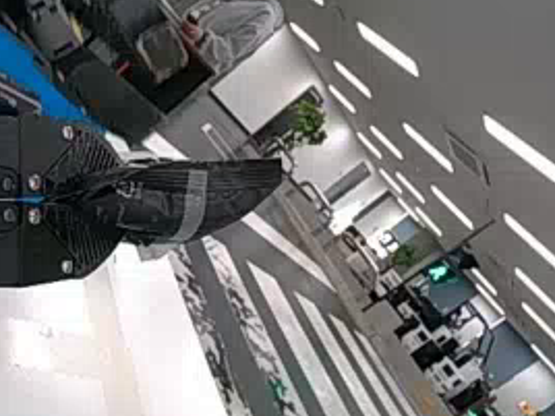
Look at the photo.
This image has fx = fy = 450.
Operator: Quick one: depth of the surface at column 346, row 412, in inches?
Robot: Depth: 138.5 inches.
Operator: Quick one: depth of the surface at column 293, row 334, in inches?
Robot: Depth: 146.0 inches.
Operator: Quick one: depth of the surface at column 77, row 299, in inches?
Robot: Depth: 19.1 inches.
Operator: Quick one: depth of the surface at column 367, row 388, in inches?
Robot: Depth: 181.5 inches.
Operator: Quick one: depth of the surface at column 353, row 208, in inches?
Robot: Depth: 326.9 inches.
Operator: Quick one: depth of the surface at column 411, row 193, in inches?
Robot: Depth: 321.0 inches.
